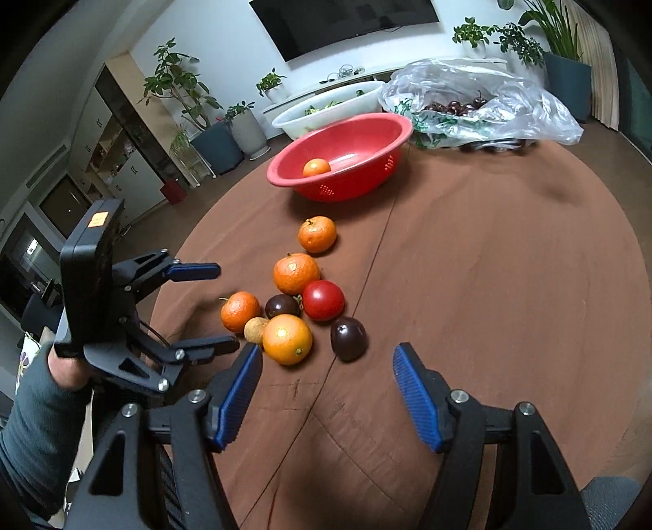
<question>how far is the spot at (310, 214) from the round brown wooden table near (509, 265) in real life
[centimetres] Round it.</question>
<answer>23 centimeters.</answer>
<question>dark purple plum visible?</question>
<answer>Yes.</answer>
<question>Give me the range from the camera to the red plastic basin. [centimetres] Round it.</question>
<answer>34 centimeters.</answer>
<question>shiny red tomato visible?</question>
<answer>Yes.</answer>
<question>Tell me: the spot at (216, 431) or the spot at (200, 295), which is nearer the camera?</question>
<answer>The spot at (216, 431).</answer>
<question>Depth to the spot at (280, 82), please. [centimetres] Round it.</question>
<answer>170 centimeters.</answer>
